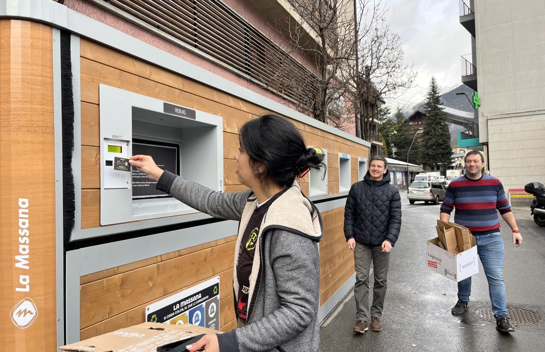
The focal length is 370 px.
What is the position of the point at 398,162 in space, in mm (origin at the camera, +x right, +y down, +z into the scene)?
(15308, -1600, 45625)

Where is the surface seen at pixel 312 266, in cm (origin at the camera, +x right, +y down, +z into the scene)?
(14, 32, 133)

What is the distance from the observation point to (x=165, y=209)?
228 cm

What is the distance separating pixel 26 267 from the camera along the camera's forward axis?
1511mm

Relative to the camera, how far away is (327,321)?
4738mm

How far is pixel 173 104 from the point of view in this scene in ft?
7.24

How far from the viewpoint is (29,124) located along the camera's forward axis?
4.99 feet

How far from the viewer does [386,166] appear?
4527 mm

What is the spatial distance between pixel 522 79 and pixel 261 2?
19.4 m

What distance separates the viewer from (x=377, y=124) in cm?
1597

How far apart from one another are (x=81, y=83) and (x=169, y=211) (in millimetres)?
875

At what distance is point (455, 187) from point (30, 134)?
4.44 meters

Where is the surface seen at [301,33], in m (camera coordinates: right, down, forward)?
(0.77, -3.73, 9.81)

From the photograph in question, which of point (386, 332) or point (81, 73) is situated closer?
point (81, 73)

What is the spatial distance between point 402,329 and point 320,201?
1.77 metres

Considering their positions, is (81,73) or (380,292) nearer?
(81,73)

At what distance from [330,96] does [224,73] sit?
3286 mm

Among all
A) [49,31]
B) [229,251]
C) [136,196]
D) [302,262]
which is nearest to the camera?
[302,262]

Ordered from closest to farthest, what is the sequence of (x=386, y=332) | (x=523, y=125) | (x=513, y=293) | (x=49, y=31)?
(x=49, y=31), (x=386, y=332), (x=513, y=293), (x=523, y=125)

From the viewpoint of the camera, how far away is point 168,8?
5703mm

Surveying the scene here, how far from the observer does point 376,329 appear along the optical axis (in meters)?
4.29

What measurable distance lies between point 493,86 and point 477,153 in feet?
69.6

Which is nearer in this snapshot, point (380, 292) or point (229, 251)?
point (229, 251)
